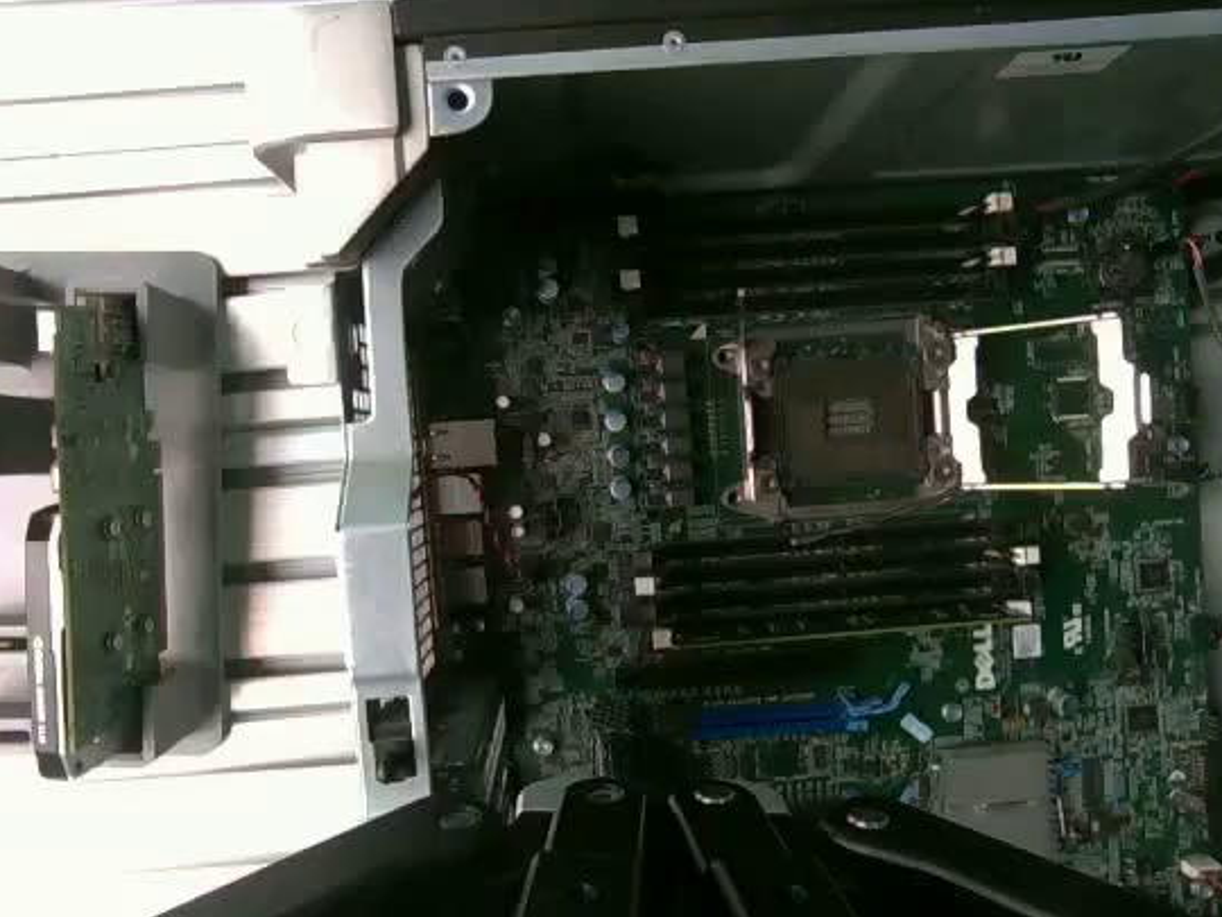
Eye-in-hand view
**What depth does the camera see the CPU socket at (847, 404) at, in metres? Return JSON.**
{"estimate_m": 0.352}

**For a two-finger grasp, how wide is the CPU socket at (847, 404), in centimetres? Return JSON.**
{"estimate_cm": 8.1}

